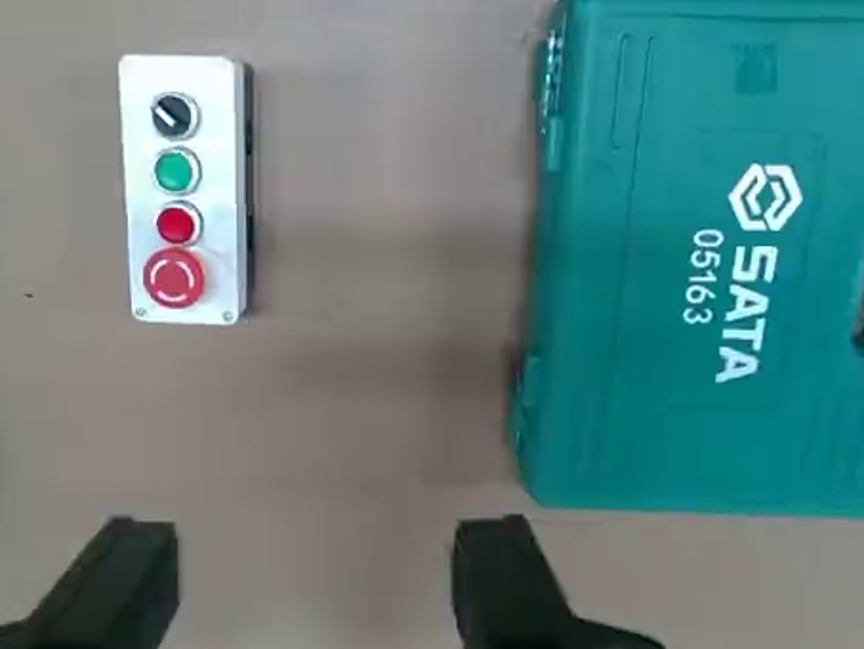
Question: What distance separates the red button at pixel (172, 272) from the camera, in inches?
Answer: Its depth is about 18.6 in.

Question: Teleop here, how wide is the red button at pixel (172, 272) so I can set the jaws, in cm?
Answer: I'd say 3.7 cm.

